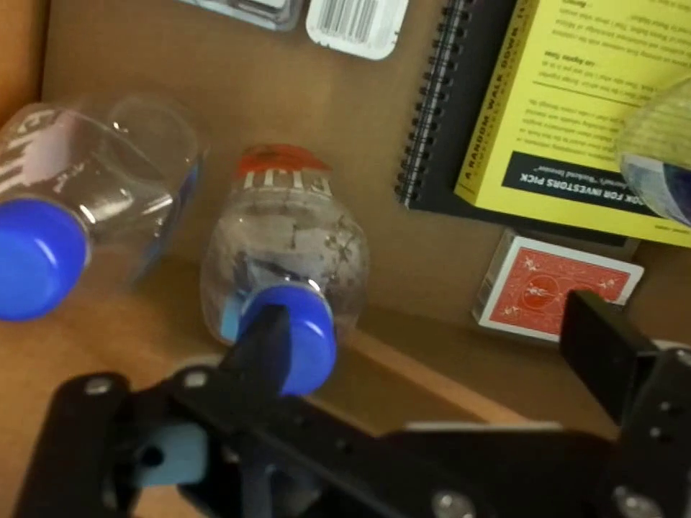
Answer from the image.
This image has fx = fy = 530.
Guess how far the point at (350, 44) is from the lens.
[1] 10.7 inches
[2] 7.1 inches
1
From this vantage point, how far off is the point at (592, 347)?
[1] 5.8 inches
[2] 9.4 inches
1
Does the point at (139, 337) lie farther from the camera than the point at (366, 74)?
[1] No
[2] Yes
1
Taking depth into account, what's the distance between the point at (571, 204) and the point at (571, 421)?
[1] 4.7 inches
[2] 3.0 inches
1
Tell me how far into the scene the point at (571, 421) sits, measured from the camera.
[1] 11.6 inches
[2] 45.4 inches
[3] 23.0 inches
1
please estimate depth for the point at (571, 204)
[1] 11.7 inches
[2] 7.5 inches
1
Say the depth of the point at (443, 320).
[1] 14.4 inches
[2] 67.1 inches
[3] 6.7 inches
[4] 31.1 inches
1
